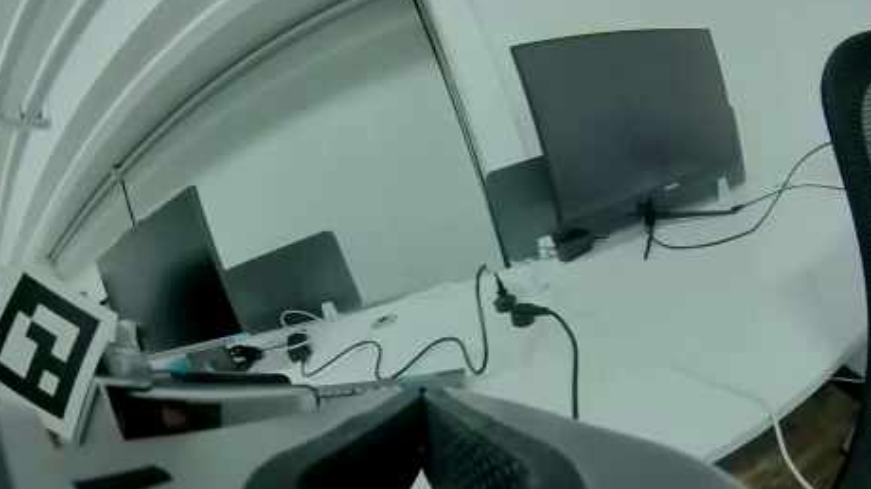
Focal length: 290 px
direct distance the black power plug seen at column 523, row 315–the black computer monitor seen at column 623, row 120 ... 0.449 metres
